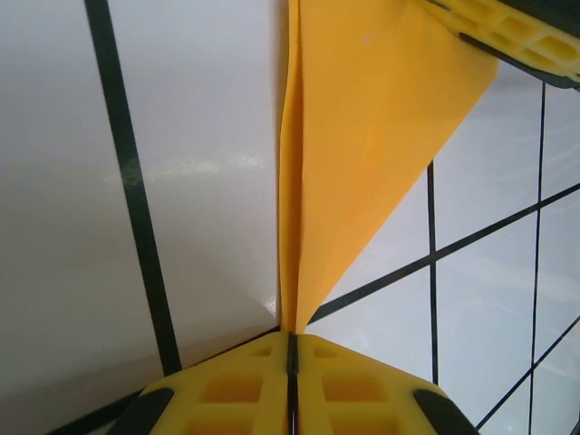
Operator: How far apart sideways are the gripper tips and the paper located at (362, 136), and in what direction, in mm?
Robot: Right by 20 millimetres.
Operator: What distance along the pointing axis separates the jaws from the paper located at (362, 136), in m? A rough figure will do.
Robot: 0.04 metres.
